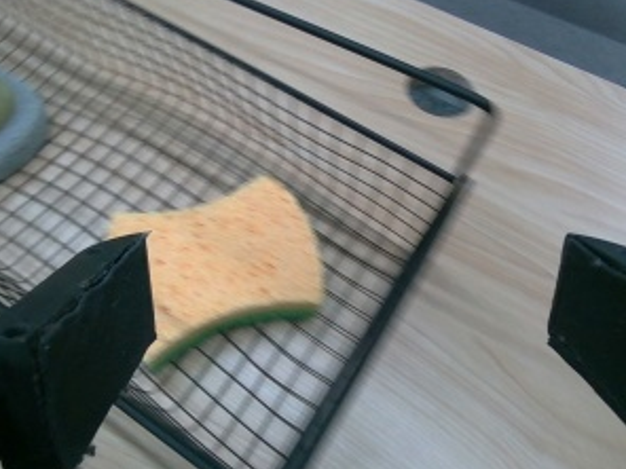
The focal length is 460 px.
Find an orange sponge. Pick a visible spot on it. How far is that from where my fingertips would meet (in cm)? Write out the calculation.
Where the fingertips would meet: pixel (348, 250), depth: about 11.2 cm
Orange sponge: pixel (227, 258), depth: about 22.4 cm
Forward = object depth - fingertip depth = 22.4 - 11.2 = 11.2 cm
Right of the fingertips: about -5.0 cm
Down from the fingertips: about 1.1 cm
Distance = sqrt(forward^2 + right^2 + down^2) = sqrt(11.2^2 + (-5.0)^2 + 1.1^2) = 12.3 cm
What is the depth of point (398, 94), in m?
0.319
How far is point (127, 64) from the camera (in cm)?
31.5
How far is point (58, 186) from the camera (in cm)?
26.5
